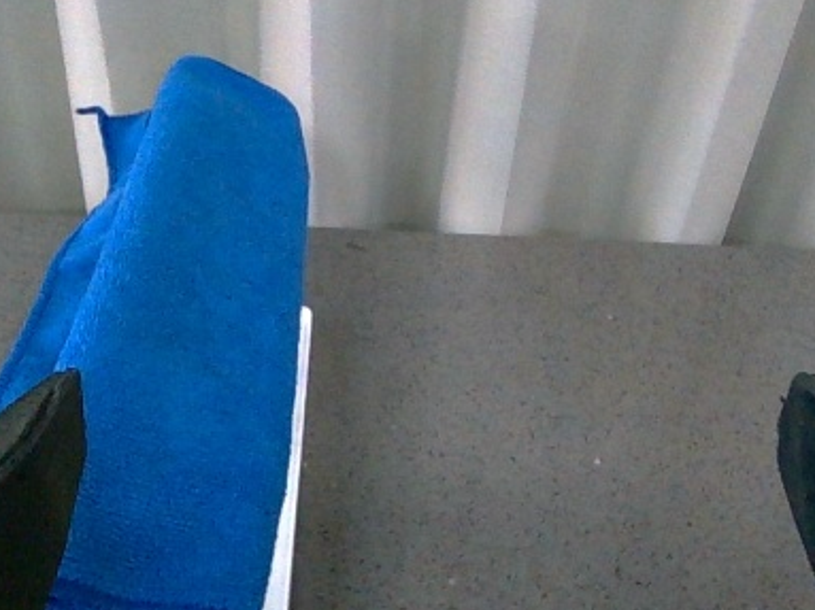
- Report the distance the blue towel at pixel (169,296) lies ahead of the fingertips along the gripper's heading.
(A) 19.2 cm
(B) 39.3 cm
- (A) 19.2 cm
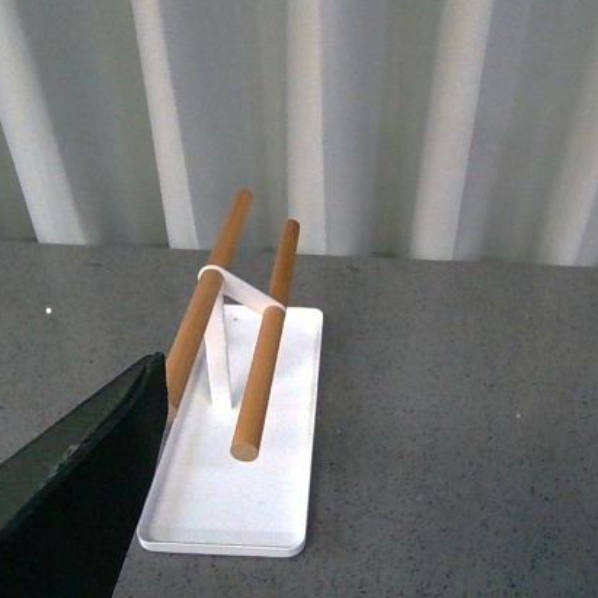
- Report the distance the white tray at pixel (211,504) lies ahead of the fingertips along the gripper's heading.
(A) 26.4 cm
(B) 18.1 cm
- (B) 18.1 cm
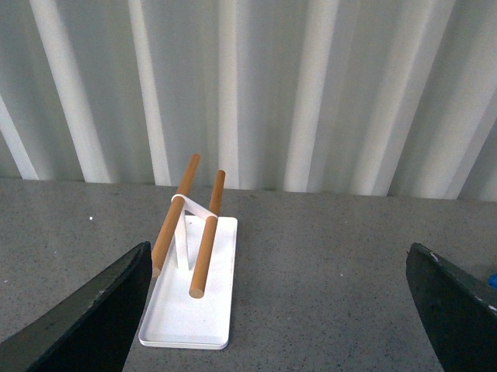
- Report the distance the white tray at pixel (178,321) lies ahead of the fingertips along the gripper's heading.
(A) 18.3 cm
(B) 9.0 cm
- (A) 18.3 cm
